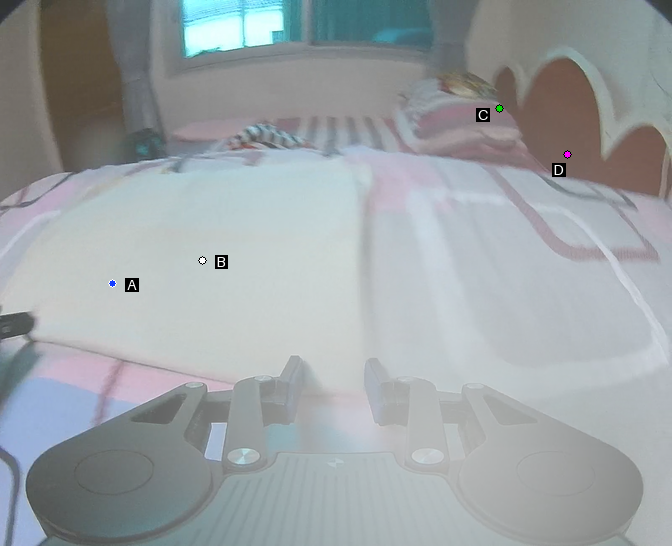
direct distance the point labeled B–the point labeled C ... 134.3 centimetres
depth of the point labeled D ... 93.9 centimetres
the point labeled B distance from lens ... 22.6 centimetres
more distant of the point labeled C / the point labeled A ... The point labeled C
